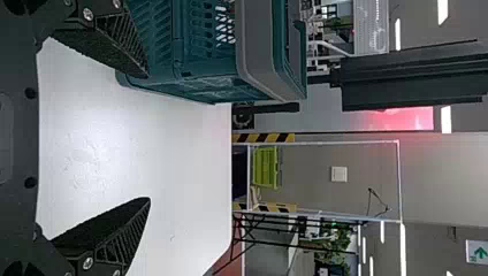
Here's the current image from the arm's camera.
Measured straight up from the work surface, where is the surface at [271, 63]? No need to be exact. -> approximately 9 inches
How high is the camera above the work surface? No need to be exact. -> approximately 11 inches
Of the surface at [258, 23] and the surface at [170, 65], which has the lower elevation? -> the surface at [170, 65]
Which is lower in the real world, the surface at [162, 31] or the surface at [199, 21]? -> the surface at [162, 31]
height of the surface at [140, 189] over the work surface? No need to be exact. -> approximately 0 inches
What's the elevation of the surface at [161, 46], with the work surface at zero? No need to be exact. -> approximately 3 inches
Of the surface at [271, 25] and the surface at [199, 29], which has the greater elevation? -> the surface at [271, 25]
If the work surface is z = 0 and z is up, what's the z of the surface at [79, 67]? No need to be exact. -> approximately 0 inches
